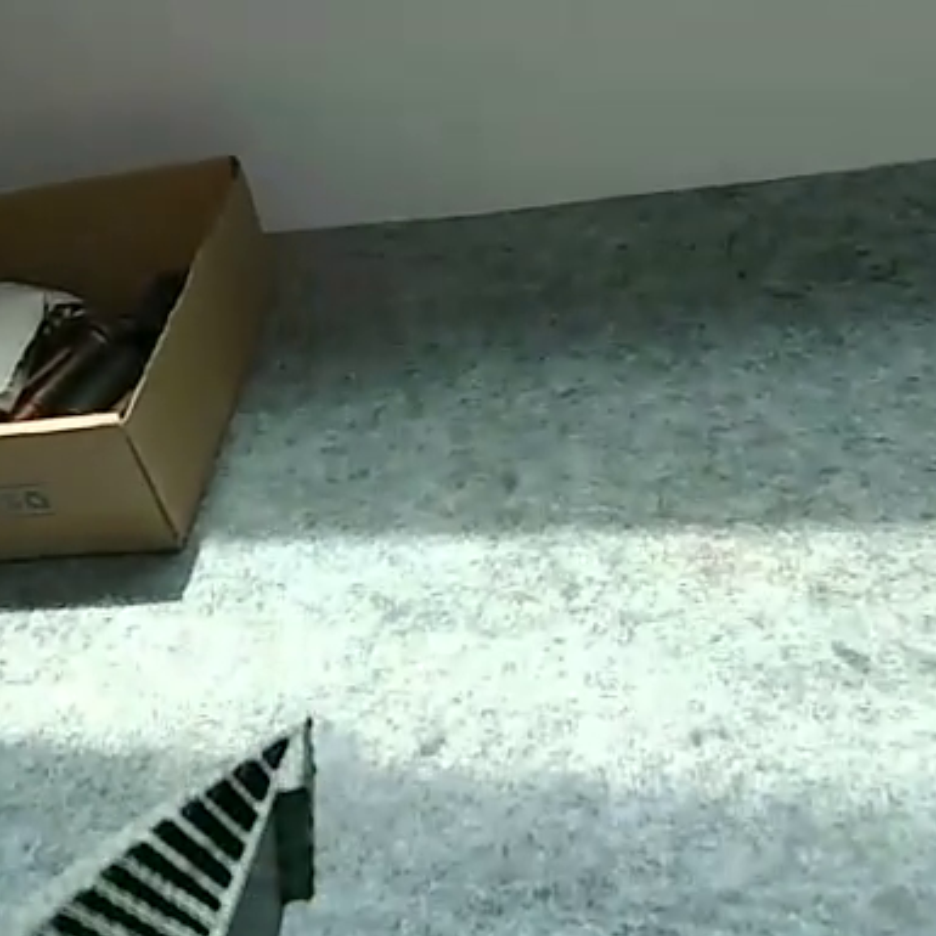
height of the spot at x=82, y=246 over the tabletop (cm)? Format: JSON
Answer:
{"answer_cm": 2.7}
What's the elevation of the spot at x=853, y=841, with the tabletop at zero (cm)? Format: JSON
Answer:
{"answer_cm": 0.0}
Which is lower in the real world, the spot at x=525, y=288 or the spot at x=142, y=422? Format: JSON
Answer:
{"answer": "spot at x=525, y=288"}
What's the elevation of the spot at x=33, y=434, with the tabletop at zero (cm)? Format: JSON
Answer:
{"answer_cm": 4.7}
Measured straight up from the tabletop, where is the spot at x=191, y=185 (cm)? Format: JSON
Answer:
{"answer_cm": 4.4}
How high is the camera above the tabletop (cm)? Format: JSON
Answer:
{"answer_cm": 21.2}
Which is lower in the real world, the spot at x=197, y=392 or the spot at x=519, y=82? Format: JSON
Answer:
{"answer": "spot at x=197, y=392"}
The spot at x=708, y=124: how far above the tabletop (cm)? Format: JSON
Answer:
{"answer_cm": 2.1}
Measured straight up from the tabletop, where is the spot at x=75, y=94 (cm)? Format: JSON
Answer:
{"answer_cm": 6.5}
